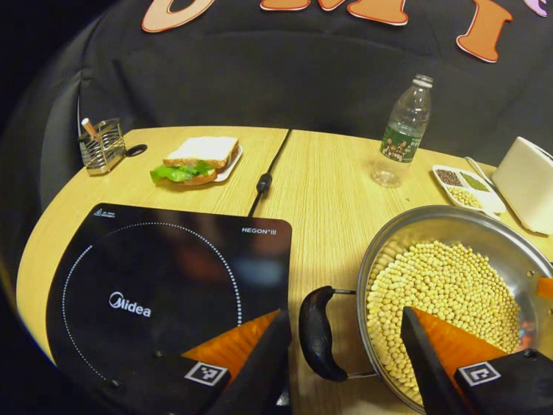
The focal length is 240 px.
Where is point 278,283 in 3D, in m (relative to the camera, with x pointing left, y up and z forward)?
(0.001, -0.074, 0.195)

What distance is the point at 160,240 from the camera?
23.0cm

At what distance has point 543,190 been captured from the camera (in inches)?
9.26

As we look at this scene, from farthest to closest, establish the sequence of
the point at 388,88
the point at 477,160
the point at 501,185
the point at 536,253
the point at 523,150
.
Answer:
the point at 477,160 → the point at 388,88 → the point at 501,185 → the point at 523,150 → the point at 536,253

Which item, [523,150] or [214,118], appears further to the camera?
[214,118]

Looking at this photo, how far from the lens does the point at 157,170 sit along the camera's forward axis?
36.3cm

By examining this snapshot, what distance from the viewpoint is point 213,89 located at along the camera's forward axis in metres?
0.563

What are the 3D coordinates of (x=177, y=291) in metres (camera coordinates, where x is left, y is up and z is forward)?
(0.092, -0.080, 0.184)

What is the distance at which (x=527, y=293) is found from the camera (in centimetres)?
15.2

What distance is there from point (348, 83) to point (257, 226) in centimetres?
49.5

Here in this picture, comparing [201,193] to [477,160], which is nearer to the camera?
[201,193]

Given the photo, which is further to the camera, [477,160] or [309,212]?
[477,160]

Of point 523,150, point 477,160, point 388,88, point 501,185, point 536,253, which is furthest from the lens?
point 477,160

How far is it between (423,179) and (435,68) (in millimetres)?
381

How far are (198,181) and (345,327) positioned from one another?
1.012ft

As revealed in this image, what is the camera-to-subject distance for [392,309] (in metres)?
0.188

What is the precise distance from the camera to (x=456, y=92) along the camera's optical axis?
450 millimetres

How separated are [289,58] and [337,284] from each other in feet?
1.843

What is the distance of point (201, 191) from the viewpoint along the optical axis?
1.218 feet

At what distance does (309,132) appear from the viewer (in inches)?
22.52

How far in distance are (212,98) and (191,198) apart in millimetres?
399

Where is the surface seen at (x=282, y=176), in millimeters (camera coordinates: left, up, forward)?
(-10, 60, 406)

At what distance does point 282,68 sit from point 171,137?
335mm
